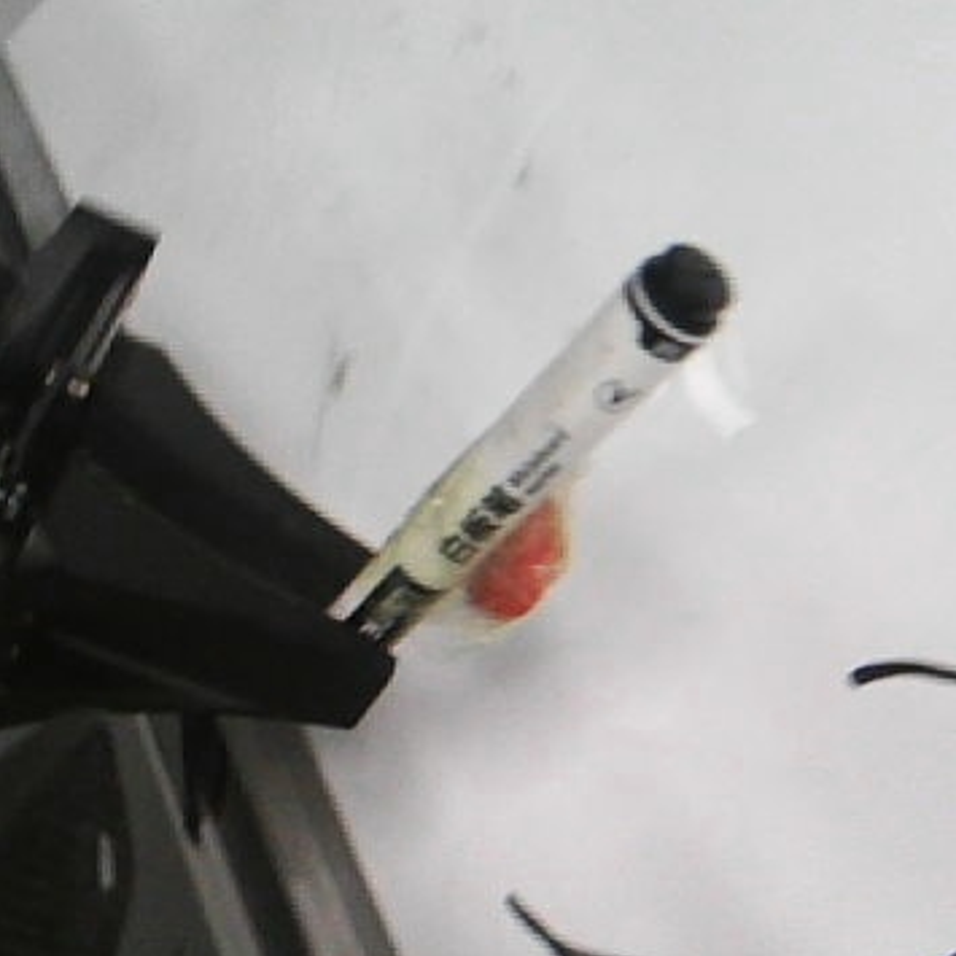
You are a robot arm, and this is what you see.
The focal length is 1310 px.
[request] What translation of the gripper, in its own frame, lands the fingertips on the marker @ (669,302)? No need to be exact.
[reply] 1 cm right; 2 cm up; 8 cm forward
